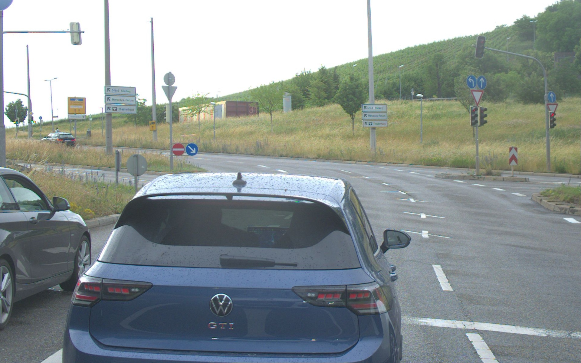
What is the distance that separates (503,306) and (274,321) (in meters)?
7.17

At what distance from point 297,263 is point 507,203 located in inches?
999

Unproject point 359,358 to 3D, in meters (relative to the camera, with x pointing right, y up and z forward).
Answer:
(0.33, -0.84, 4.81)

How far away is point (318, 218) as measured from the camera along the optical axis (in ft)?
16.8

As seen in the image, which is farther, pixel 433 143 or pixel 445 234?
pixel 433 143

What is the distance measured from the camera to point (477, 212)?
86.6ft

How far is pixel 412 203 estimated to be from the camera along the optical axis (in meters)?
29.7

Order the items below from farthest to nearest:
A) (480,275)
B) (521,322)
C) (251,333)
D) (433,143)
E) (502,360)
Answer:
1. (433,143)
2. (480,275)
3. (521,322)
4. (502,360)
5. (251,333)

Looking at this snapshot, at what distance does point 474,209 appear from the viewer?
27365 mm

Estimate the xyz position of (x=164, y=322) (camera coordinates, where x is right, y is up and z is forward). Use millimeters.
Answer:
(-577, -669, 4822)

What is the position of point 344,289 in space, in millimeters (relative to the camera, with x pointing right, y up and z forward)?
(259, -514, 4786)

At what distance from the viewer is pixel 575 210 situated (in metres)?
26.4

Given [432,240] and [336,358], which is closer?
[336,358]

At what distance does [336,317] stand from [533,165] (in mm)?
50140

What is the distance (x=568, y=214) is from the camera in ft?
86.0

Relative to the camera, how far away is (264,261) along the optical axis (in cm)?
475

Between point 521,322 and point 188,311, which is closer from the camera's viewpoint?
point 188,311

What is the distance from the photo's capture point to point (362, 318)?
4.87 metres

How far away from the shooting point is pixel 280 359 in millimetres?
4742

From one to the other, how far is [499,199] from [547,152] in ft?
92.2

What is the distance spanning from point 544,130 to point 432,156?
18.1 meters

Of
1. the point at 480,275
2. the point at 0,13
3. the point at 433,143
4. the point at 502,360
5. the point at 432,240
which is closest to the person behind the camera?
the point at 502,360

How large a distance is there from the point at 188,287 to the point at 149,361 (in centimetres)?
38
